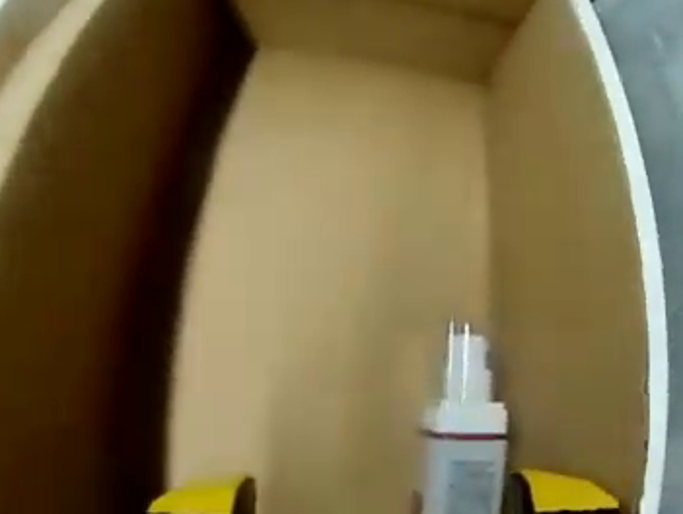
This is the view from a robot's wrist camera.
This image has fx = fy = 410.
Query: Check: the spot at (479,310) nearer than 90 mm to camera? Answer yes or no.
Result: No.
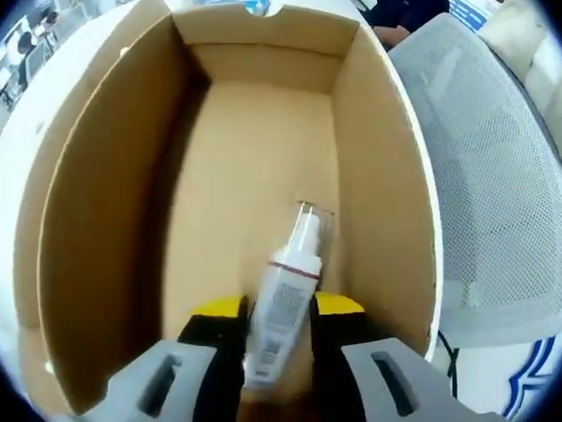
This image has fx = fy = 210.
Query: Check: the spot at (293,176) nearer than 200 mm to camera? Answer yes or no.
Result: Yes.
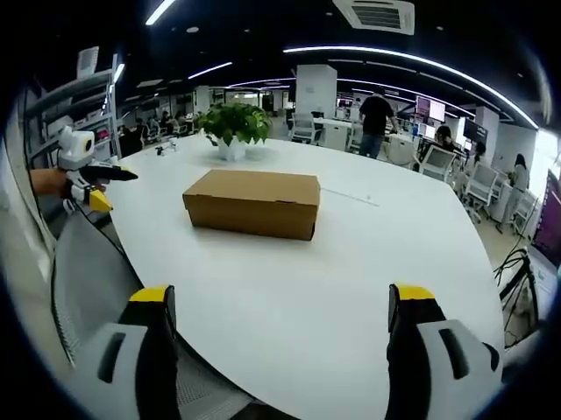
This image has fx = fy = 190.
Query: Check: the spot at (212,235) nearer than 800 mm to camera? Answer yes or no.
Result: Yes.
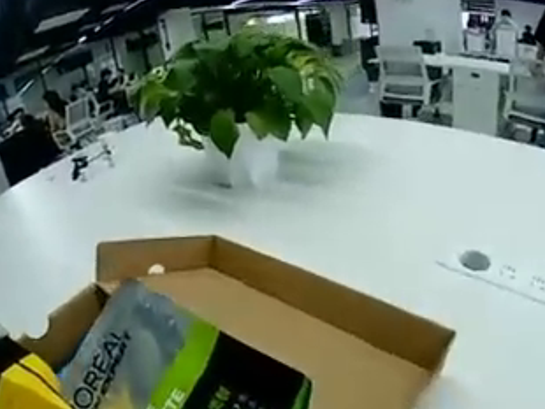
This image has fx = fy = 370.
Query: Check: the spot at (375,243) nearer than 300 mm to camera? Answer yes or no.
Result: No.
